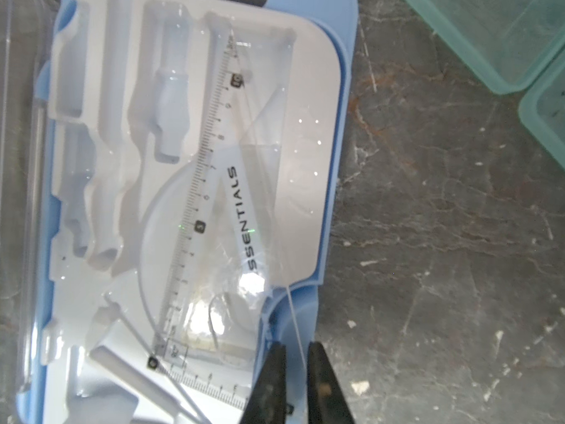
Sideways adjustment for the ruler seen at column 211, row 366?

Left by 0.033m.

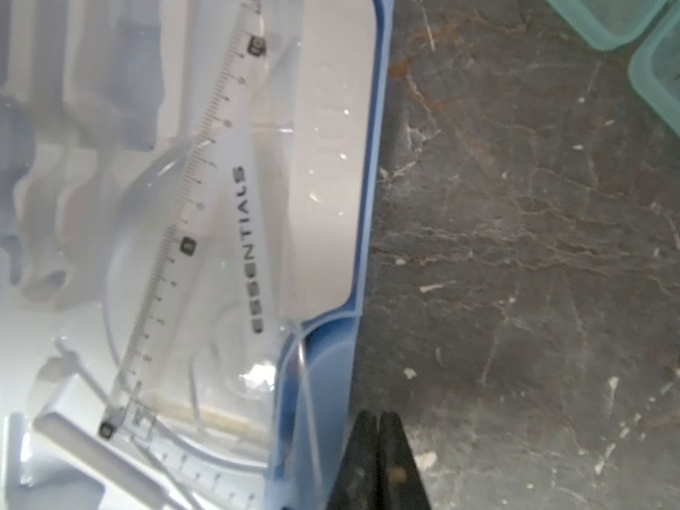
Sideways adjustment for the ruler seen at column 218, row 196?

Left by 0.041m.

